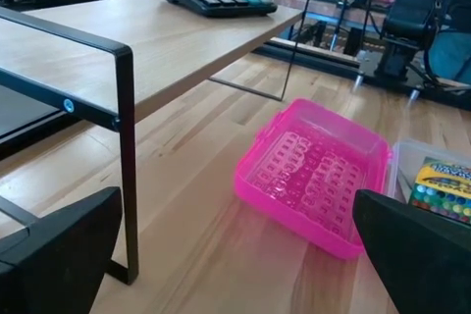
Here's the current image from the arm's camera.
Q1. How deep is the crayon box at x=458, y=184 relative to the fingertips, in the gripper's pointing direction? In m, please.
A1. Roughly 0.181 metres

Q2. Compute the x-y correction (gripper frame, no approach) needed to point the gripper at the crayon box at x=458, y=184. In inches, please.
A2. Right 8.9 inches / down 3.2 inches

